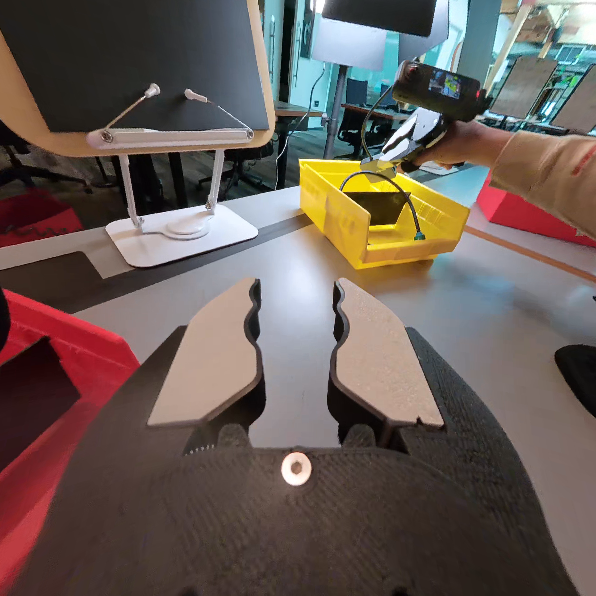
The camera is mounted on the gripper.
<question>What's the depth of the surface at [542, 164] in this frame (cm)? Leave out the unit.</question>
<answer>32.3</answer>
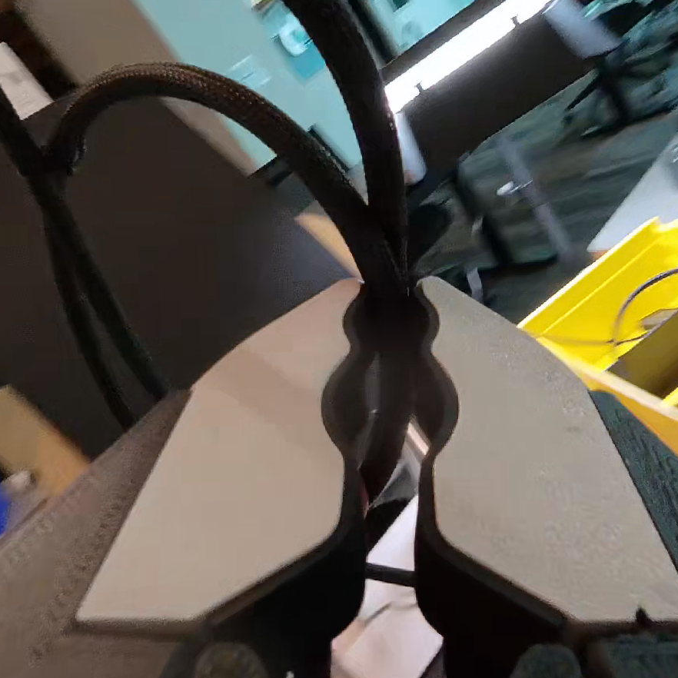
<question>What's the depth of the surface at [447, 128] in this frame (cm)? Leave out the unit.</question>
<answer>58.7</answer>
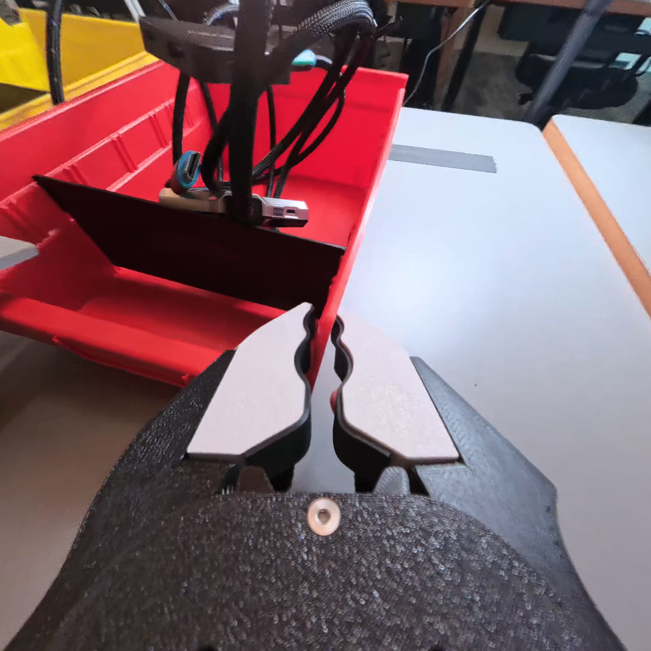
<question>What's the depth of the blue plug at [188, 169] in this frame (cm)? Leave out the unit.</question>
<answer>15.1</answer>
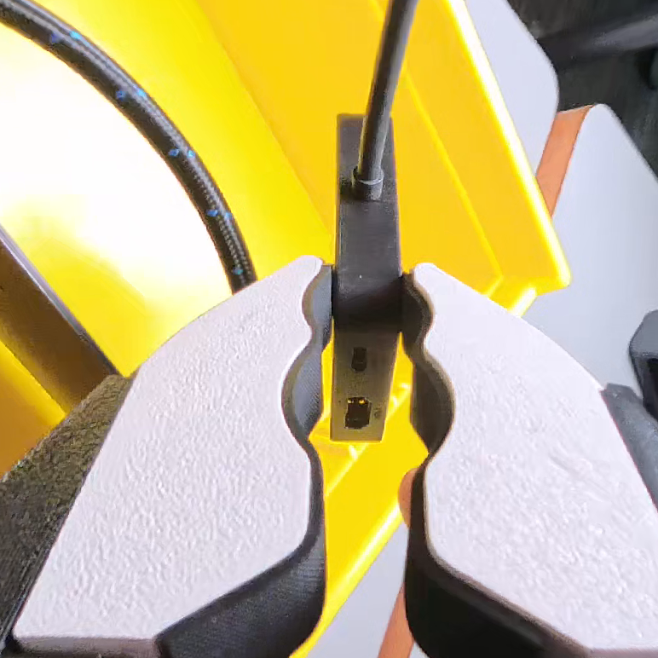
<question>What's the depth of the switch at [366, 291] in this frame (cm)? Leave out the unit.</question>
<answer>12.6</answer>
